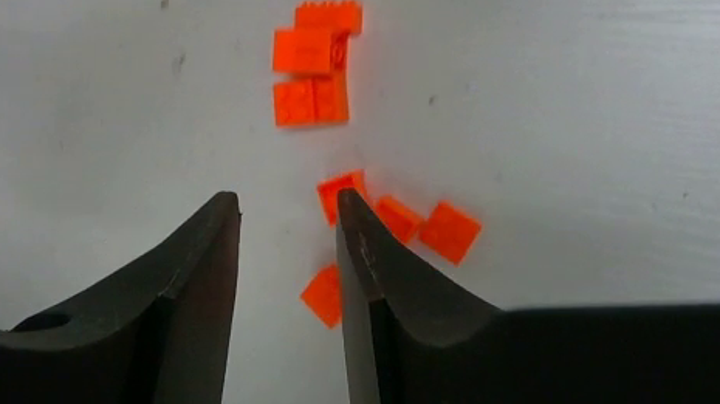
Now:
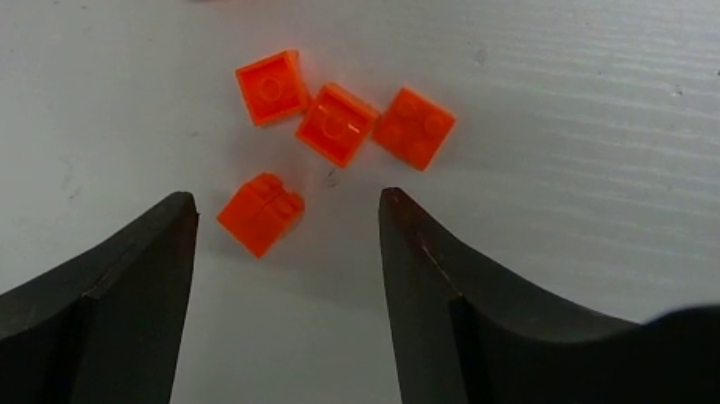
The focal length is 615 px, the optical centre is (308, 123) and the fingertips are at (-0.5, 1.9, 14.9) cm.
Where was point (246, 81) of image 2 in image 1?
[324, 193]
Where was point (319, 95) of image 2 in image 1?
[377, 204]
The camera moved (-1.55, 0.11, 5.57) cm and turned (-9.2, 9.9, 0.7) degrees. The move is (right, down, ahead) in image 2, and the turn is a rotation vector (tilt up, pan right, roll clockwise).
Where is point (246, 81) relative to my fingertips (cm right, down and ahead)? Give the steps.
Match in image 1: (324, 193)
Lens distortion: small
Corrected for the turn = (324, 193) rotated by (9.2, -9.9, -0.7) degrees = (217, 94)
Disparity in x = 217 - 246 = -29 px
Pixels from centre = 217 - 308 = -91 px
Depth = (focal length × move right - pixels from centre × move ahead) / disparity = (615 × (-1.55) - (-91) × 5.57) / (-29) = (-953.25 - (-506.87)) / (-29) = -446.38 / (-29) = 15.4 cm
Right of the camera = (x - centre x) × depth / focal length = (246 - 308) × 15.4 / 615 = -1.6 cm
Down from the camera = (y - centre y) × depth / focal length = (81 - 123) × 15.4 / 615 = -1.1 cm
From the fingertips = (right, down, depth) - fingertips = (-1.6, -1.1, 15.4) - (-0.5, 1.9, 14.9) = (-1.1, -3.0, 0.5) cm
Between the fingers? no
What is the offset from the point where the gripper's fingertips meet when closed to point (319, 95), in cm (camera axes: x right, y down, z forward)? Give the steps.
Match in image 1: (377, 204)
Lens distortion: small
Corrected for the turn = (377, 204) rotated by (9.2, -9.9, -0.7) degrees = (270, 104)
Disparity in x = 270 - 319 = -49 px
Pixels from centre = 270 - 308 = -38 px
Depth = (focal length × move right - pixels from centre × move ahead) / disparity = (615 × (-1.55) - (-38) × 5.57) / (-49) = (-953.25 - (-211.66)) / (-49) = -741.59 / (-49) = 15.1 cm
Right of the camera = (x - centre x) × depth / focal length = (319 - 308) × 15.1 / 615 = 0.3 cm
Down from the camera = (y - centre y) × depth / focal length = (95 - 123) × 15.1 / 615 = -0.7 cm
From the fingertips = (right, down, depth) - fingertips = (0.3, -0.7, 15.1) - (-0.5, 1.9, 14.9) = (0.8, -2.6, 0.2) cm
Between the fingers? no
